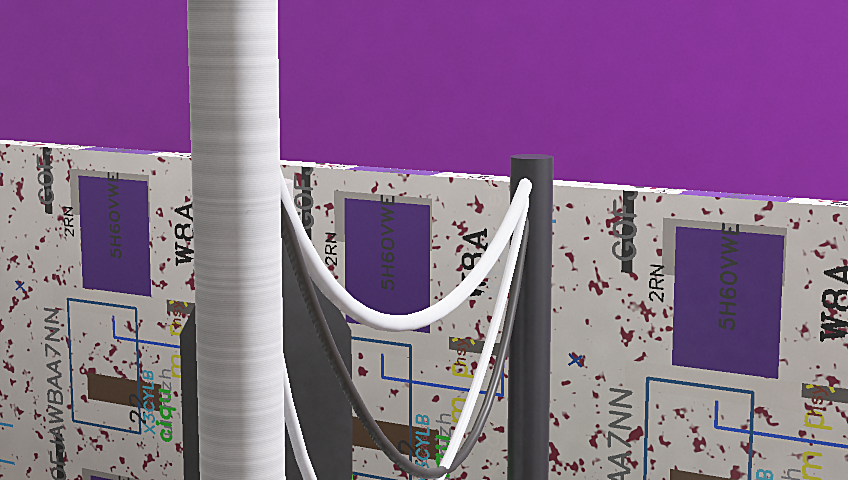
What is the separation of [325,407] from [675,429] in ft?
0.861

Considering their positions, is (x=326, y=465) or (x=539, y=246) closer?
(x=539, y=246)

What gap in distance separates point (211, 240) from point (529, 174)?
28.9 cm

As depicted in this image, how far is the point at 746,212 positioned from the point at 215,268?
0.501 m

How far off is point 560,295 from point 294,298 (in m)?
0.245

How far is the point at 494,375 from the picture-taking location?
68.6 cm

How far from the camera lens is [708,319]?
89.9 centimetres

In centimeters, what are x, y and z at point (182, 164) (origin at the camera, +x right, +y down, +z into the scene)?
(-17.1, -5.3, 107.2)

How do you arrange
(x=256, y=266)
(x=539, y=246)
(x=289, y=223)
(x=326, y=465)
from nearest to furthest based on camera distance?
(x=256, y=266) → (x=289, y=223) → (x=539, y=246) → (x=326, y=465)

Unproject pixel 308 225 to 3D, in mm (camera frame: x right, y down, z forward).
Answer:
(-78, -10, 1028)

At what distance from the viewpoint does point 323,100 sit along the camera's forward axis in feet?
15.733

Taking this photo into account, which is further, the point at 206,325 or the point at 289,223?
the point at 289,223

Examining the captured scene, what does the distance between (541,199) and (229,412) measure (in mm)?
292

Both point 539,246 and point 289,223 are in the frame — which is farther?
point 539,246

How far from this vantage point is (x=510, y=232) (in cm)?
68.4

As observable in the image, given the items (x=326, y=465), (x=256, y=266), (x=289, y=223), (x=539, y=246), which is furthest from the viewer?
(x=326, y=465)

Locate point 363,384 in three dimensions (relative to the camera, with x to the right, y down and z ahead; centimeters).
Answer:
(-4.1, 9.8, 102.6)

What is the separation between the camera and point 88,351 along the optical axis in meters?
1.143

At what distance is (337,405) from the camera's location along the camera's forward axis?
76.3 cm

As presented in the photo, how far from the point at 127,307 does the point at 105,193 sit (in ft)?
0.280

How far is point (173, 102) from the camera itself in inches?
206.38

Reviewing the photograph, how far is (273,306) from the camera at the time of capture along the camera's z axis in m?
0.450

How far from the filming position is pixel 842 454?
34.36 inches
